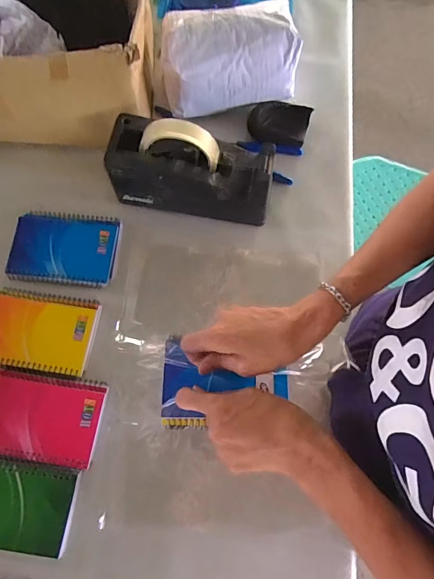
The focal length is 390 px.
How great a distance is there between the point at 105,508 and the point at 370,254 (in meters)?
0.369

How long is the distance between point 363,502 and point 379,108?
5.334 ft

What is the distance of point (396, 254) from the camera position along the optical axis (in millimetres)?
332

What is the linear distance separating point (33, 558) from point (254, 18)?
664mm

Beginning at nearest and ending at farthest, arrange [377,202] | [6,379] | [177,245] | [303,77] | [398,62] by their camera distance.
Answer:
[6,379]
[177,245]
[303,77]
[377,202]
[398,62]

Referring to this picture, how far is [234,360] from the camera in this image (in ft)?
1.212

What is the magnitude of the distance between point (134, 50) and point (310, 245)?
0.303 metres

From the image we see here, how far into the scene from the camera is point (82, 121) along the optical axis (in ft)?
1.586

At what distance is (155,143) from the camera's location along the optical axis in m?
0.444

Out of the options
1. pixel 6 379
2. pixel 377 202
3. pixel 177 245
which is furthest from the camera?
pixel 377 202

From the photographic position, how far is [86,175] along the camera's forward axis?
0.542 m

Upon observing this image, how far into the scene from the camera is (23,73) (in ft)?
1.335

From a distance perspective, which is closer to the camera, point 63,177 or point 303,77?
point 63,177

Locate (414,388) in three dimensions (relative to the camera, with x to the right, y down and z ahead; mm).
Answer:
(138, 69, 271)

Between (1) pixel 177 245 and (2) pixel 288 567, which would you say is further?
(1) pixel 177 245

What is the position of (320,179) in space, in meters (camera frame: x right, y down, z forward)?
(0.148, -0.157, 0.555)

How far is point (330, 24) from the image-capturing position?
0.639 metres

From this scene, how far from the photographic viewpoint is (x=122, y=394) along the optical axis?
45.3 centimetres

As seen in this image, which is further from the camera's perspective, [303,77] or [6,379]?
[303,77]

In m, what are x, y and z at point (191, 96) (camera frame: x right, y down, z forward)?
(-0.034, -0.258, 0.522)

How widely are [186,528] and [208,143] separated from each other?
0.419 metres

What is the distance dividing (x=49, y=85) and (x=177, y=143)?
0.149 metres

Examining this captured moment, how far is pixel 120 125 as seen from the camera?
45.4 cm
